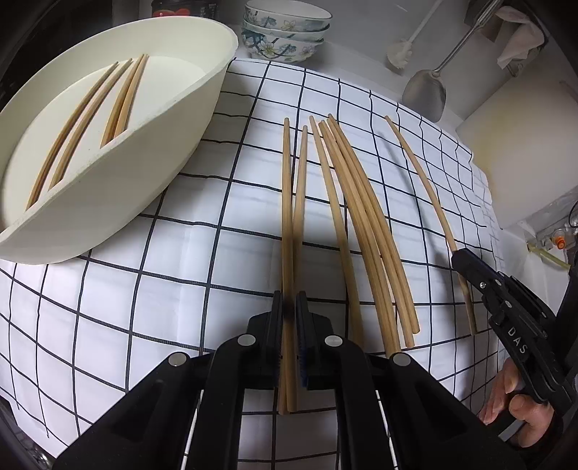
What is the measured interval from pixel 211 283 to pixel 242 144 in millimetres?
116

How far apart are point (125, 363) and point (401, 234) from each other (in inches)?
9.42

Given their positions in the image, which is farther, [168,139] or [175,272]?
[175,272]

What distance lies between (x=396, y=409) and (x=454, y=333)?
0.187 meters

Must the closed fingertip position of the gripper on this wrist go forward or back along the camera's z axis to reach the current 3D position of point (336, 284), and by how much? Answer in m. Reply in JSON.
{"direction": "forward", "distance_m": 0.021}

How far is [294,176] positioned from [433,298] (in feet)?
0.560

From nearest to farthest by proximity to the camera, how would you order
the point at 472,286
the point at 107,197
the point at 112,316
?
the point at 107,197
the point at 112,316
the point at 472,286

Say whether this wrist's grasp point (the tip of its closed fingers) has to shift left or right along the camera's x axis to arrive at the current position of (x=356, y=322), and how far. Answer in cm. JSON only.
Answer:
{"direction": "right", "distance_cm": 4.8}

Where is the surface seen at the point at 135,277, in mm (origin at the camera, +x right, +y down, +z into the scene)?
(-96, 22, 114)

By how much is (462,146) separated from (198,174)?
0.418 metres

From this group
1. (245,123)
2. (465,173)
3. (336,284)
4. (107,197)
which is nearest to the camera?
(107,197)

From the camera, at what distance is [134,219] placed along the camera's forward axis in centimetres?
12.5

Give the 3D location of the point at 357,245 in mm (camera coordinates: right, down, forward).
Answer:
(54, 3, 168)

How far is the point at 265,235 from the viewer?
0.490ft

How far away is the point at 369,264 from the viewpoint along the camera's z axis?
0.162 metres

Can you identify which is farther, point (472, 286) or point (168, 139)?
point (472, 286)

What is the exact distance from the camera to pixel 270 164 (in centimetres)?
17.2

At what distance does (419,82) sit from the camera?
0.239 meters

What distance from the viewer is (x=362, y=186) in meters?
0.187

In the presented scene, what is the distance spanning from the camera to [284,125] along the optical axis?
19.2 centimetres

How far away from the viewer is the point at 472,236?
23.2 cm

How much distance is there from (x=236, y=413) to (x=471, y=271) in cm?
18.3

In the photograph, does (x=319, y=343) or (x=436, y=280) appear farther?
(x=436, y=280)

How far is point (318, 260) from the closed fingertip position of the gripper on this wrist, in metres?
0.038

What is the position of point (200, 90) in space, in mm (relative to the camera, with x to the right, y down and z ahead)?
(-42, -73, 82)

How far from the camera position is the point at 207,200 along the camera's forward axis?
5.73 inches

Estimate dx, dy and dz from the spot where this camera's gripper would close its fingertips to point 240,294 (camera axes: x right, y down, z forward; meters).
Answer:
(-0.029, -0.003, 0.000)
